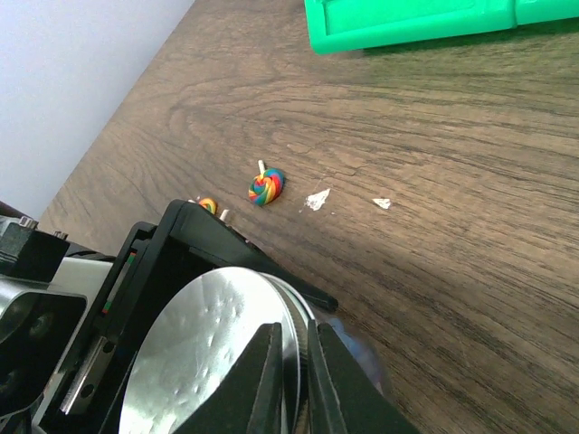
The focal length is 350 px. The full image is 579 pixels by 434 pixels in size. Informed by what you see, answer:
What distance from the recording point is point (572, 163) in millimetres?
135

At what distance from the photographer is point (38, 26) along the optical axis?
522 millimetres

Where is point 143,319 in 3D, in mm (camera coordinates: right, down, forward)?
(-64, 46, 157)

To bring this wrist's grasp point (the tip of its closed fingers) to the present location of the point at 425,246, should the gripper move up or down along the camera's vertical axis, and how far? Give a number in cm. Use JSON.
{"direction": "up", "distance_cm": 2.1}

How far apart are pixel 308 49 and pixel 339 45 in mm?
86

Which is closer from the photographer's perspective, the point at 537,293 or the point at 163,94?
the point at 537,293

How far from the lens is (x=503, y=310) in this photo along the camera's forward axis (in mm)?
127

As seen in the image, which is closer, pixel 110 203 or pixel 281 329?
pixel 281 329

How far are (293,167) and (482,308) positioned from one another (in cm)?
14.1

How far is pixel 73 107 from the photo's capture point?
22.84 inches

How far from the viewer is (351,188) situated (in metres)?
0.197

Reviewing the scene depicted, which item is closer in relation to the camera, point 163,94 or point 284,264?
point 284,264

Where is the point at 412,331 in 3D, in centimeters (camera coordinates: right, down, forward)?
(5.1, 4.7, 14.3)

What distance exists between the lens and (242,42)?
0.382 meters

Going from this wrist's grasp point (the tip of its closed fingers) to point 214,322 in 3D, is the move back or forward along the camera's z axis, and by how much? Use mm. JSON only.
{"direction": "forward", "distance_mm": 23}

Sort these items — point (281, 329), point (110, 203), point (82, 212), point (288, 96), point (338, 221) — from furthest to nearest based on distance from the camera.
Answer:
point (82, 212) → point (110, 203) → point (288, 96) → point (338, 221) → point (281, 329)

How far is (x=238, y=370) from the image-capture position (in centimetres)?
6.7

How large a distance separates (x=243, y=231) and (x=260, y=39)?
0.747 feet

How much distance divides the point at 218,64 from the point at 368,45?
24.0 cm

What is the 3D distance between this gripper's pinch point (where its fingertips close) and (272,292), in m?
0.018

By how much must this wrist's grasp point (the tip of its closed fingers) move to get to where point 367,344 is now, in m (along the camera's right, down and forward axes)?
(0.032, 0.020, 0.054)

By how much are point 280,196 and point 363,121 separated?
7.0 centimetres

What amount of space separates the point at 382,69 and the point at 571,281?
16.3 centimetres

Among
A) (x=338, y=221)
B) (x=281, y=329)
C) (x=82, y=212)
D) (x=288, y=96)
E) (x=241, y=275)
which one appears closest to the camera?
(x=281, y=329)

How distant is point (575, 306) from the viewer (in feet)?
0.378

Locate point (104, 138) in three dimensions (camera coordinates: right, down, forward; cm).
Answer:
(-28.3, -12.1, 54.1)

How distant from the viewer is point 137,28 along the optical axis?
1.967ft
